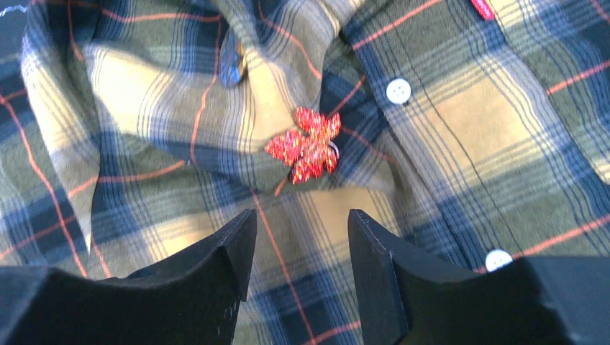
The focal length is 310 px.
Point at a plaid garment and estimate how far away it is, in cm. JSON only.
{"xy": [136, 163], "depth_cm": 18.5}
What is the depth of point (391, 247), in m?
0.09
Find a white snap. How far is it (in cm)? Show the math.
Location: (399, 88)
Endpoints: (386, 91), (411, 91)
Size in pixels = 411 - 386 = 25 px
Physical size ≈ 1.3 cm
Depth = focal length * physical size / size in pixels = 310 * 1.3 / 25 = 16.1 cm
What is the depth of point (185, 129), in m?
0.18
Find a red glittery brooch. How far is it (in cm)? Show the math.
Location: (308, 152)
Endpoints: (292, 167), (336, 113)
Size in pixels = sqrt((336 - 292)^2 + (167 - 113)^2) = 70 px
Physical size ≈ 4.1 cm
Depth = focal length * physical size / size in pixels = 310 * 4.1 / 70 = 18.2 cm
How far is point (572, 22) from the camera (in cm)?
15.0
